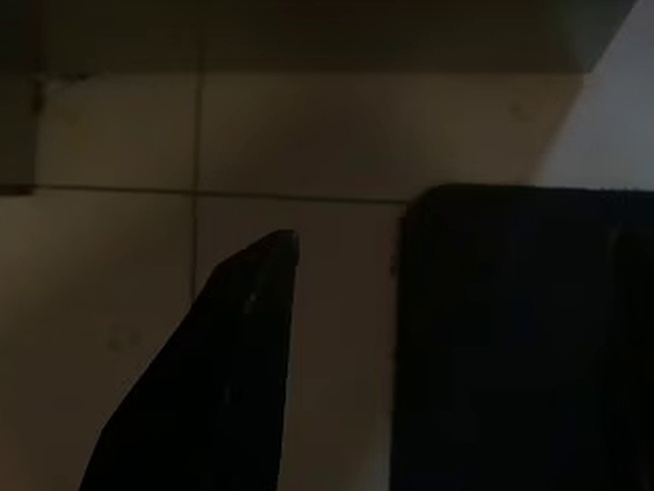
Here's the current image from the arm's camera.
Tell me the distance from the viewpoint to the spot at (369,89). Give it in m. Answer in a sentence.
The spot at (369,89) appears at a camera distance of 0.666 m.

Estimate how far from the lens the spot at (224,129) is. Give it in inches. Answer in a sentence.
The spot at (224,129) lies at roughly 27.5 in from the camera.

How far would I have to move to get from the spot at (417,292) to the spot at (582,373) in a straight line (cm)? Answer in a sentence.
Going straight from the spot at (417,292) to the spot at (582,373) covers 14.9 cm.

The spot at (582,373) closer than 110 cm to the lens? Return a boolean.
true

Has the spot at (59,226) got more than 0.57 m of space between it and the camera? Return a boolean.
true

